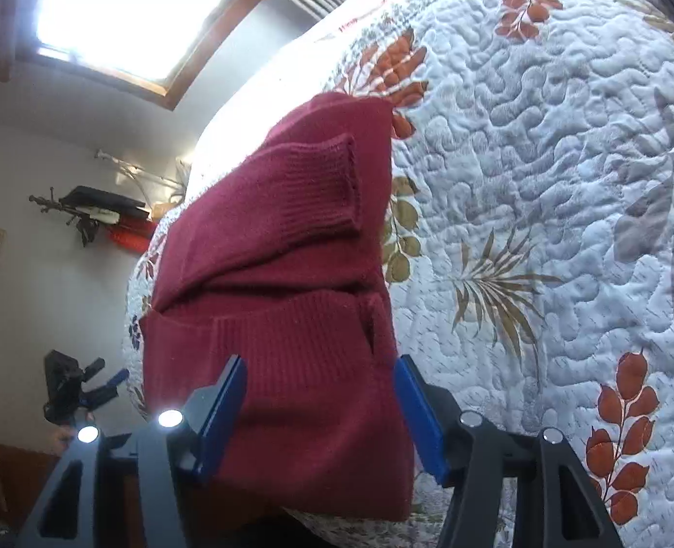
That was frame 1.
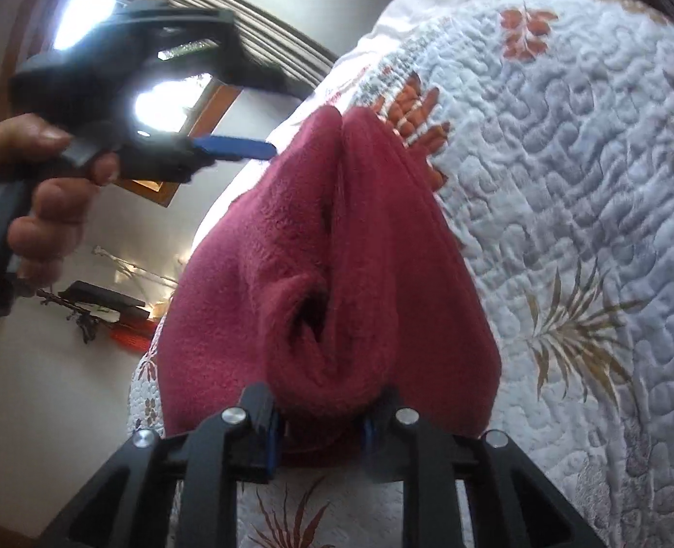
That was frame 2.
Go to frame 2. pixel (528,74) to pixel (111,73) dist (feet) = 1
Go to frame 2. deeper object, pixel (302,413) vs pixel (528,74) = pixel (528,74)
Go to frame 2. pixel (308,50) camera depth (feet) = 4
